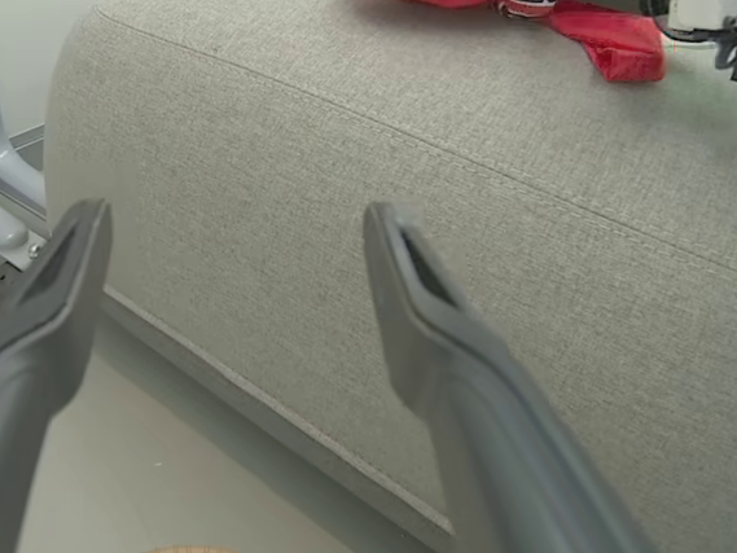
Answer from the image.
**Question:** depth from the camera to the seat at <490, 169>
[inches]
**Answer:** 13.9 in

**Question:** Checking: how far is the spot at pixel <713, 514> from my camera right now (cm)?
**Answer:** 35.0 cm

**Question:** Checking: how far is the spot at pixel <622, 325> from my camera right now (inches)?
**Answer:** 13.3 in

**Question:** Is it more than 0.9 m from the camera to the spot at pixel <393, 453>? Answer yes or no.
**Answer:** no

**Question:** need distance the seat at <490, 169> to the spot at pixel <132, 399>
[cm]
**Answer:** 40.9 cm

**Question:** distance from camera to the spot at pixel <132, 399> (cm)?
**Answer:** 58.6 cm

